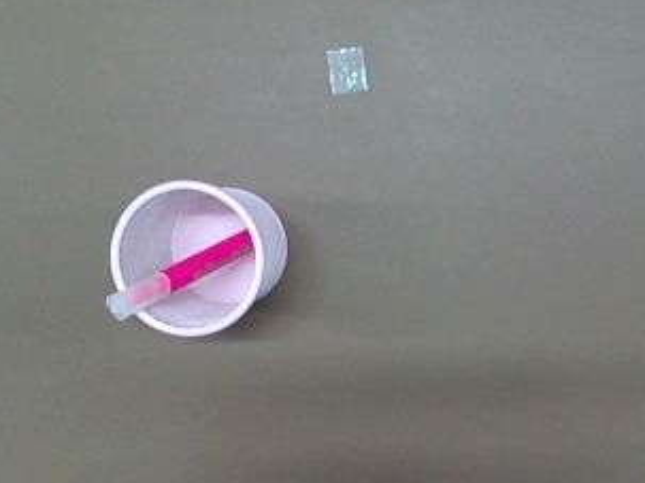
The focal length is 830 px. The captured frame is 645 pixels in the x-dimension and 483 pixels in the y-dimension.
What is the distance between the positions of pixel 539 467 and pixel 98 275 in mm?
334

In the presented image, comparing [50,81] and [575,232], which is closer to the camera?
[575,232]

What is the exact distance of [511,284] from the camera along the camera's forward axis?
54.9 centimetres

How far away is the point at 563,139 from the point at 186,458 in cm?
34.3

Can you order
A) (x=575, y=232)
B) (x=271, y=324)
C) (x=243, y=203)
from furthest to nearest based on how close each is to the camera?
(x=271, y=324) → (x=575, y=232) → (x=243, y=203)

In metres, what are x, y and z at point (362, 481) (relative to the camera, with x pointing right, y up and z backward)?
(0.029, -0.170, -0.578)

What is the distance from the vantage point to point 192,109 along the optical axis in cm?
56.8

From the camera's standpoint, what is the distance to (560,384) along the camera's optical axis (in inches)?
21.67

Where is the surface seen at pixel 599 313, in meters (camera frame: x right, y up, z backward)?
(0.187, -0.049, -0.542)

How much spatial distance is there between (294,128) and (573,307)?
22.3 centimetres

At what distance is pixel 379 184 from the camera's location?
55.5 cm

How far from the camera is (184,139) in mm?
570

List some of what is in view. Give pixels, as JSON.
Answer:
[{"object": "pink cup", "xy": [233, 226]}]

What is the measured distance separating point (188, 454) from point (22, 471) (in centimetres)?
12.4

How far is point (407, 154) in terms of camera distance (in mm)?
551

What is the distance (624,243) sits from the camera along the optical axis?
21.08 inches

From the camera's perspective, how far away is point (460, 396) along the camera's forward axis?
0.56m

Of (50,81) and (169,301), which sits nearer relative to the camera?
(169,301)
